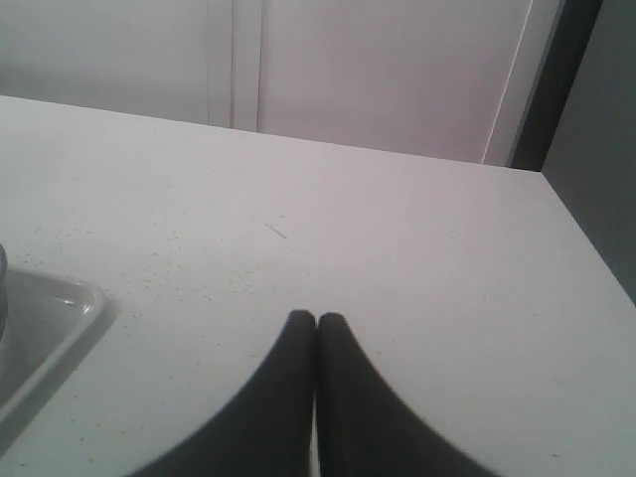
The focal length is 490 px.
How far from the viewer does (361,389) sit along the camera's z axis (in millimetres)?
82

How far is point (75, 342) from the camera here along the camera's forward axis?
34.6 centimetres

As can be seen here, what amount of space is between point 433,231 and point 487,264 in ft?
0.23

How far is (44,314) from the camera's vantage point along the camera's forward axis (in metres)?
0.37

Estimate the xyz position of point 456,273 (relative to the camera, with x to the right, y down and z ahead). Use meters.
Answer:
(0.131, 0.054, 0.461)

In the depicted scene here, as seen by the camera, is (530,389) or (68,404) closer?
(68,404)

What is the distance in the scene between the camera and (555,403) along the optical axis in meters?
0.34

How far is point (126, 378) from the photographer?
327mm

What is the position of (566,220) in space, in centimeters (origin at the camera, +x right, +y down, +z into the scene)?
(29.0, 0.4, 57.4)

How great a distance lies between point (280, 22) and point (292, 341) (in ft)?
2.46

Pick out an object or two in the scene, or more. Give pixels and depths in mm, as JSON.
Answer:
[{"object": "white tray", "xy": [55, 312], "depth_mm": 373}]

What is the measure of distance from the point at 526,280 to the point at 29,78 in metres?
0.87

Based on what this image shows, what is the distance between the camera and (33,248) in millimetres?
439

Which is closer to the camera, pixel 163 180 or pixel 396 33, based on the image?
pixel 163 180

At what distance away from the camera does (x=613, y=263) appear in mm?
502

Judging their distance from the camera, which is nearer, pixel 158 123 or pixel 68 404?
pixel 68 404

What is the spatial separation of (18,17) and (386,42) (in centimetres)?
61.3

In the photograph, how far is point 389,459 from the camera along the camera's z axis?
6.2 cm
